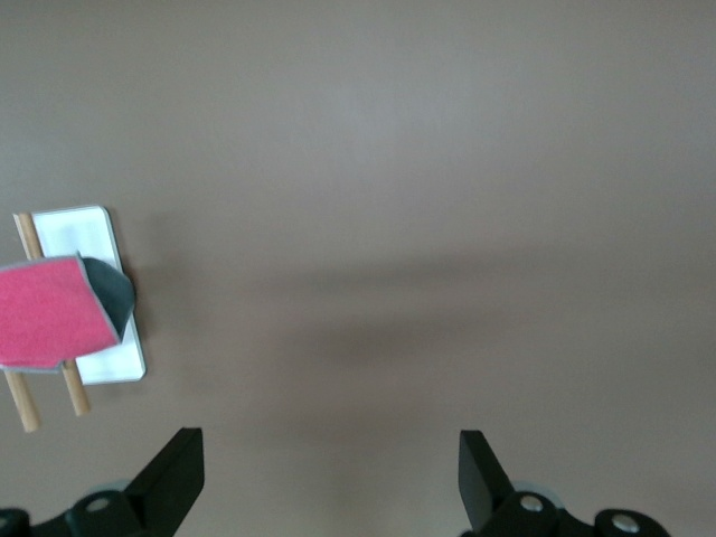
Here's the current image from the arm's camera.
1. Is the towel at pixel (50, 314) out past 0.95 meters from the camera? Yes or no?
No
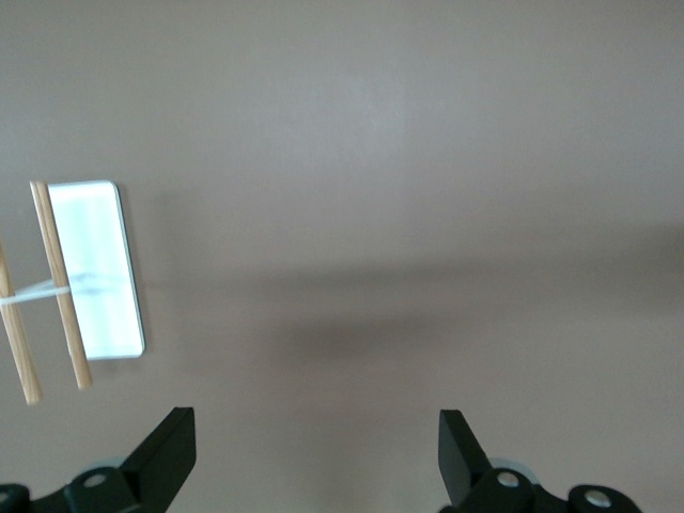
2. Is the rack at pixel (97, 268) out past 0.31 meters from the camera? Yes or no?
Yes
